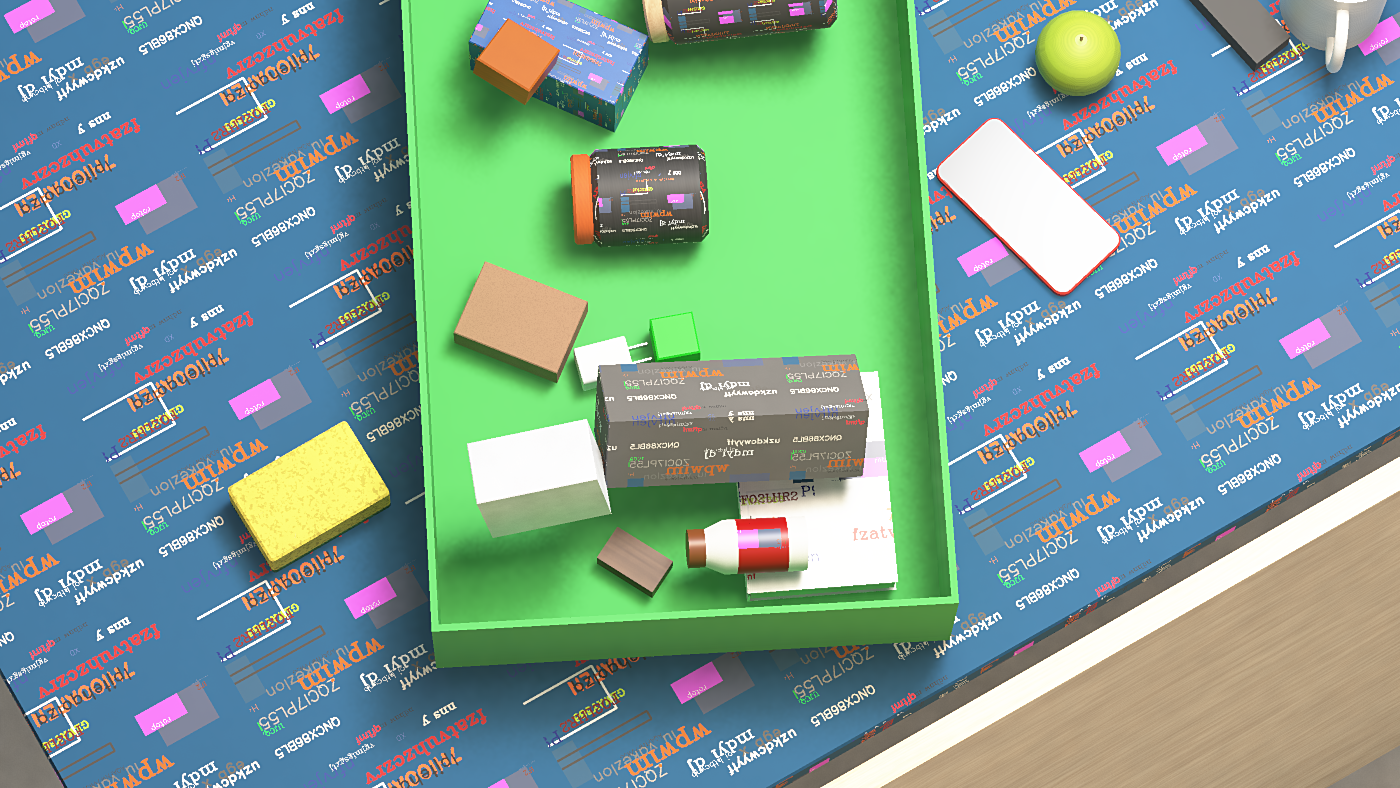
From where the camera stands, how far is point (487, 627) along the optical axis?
4286 millimetres

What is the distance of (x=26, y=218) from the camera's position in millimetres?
4496

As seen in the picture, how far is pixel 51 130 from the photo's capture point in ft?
14.817

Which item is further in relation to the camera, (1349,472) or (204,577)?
(1349,472)

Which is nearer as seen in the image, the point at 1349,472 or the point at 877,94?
the point at 877,94

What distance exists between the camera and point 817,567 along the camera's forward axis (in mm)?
4397

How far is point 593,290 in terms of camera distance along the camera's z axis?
4483 millimetres

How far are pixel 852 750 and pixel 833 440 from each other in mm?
842

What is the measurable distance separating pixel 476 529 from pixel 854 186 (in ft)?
1.348

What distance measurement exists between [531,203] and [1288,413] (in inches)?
24.48

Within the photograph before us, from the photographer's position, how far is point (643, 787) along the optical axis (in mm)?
4376

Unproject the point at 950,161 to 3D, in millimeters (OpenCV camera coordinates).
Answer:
(199, -185, 4512)

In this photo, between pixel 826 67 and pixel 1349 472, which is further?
pixel 1349 472

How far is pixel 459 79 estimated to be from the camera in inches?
178.36

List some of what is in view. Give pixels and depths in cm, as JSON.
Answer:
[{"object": "box", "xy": [538, 478], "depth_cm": 427.5}, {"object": "block", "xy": [516, 61], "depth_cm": 443.0}]

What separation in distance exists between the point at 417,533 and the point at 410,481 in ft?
0.139

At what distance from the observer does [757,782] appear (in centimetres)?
437.9

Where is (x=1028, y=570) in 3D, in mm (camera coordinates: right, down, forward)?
(257, 138, 4429)
